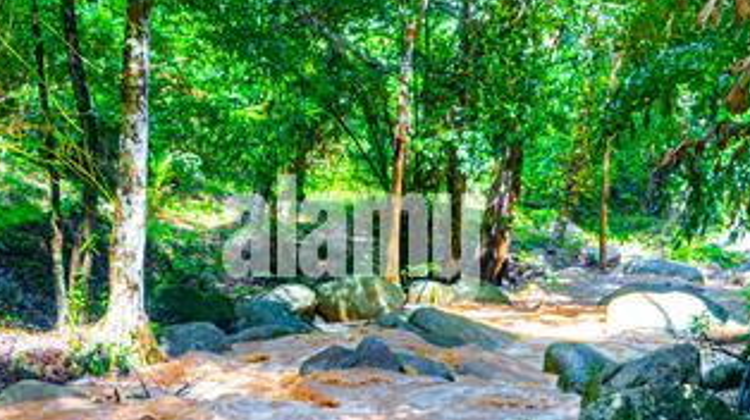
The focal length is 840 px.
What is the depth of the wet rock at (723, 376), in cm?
703.9
